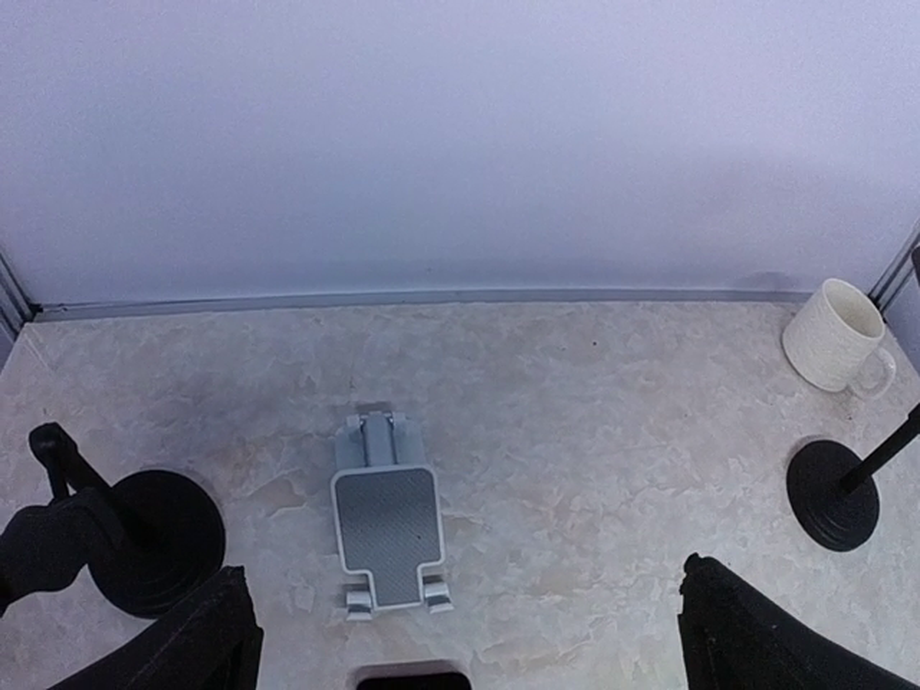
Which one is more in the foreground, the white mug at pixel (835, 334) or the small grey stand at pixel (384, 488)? That would be the small grey stand.
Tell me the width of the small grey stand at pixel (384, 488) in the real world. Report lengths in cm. My estimate is 6 centimetres.
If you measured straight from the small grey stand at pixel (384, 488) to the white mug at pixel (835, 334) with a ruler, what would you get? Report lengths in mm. Looks like 450 millimetres.
